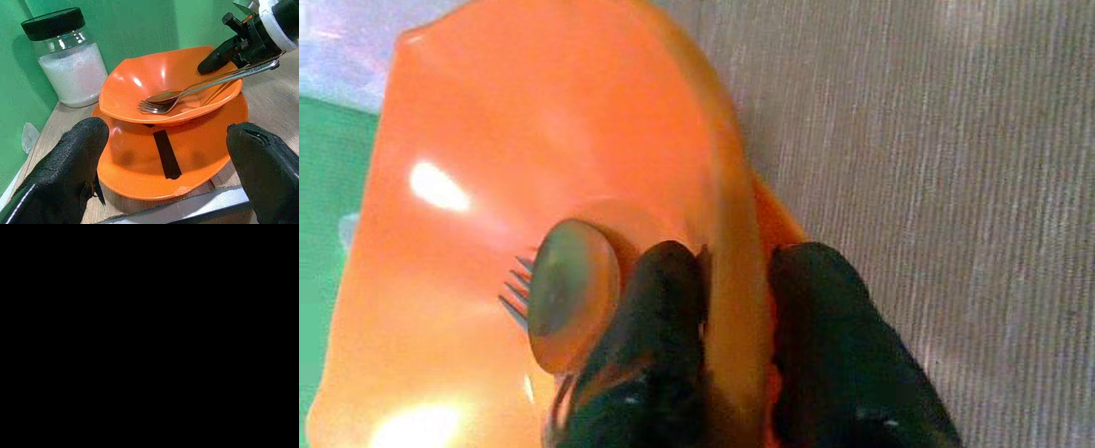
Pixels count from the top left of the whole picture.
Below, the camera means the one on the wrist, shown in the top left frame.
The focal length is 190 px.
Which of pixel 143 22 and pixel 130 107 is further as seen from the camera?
pixel 143 22

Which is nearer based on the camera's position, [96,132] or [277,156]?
[277,156]

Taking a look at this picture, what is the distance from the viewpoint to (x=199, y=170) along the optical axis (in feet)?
0.667

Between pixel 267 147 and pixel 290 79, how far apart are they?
311 millimetres

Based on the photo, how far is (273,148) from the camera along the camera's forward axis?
0.068 m

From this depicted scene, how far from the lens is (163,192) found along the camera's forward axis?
0.613 ft

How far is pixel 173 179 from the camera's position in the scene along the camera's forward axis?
0.661ft

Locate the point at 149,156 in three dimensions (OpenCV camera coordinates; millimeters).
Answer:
(-2, 56, 239)

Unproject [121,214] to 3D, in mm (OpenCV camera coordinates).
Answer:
(-30, 105, 196)

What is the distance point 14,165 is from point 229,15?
0.343 metres

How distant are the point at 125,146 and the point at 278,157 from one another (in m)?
0.212

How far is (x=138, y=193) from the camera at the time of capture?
19.0 centimetres

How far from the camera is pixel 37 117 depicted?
1.082ft

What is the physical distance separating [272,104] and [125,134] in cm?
21.6

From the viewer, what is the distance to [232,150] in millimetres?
93

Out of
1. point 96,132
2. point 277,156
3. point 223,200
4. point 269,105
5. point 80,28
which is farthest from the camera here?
point 80,28

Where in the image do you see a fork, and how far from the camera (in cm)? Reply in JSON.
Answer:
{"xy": [161, 105], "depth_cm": 30.0}

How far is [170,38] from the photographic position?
17.05 inches
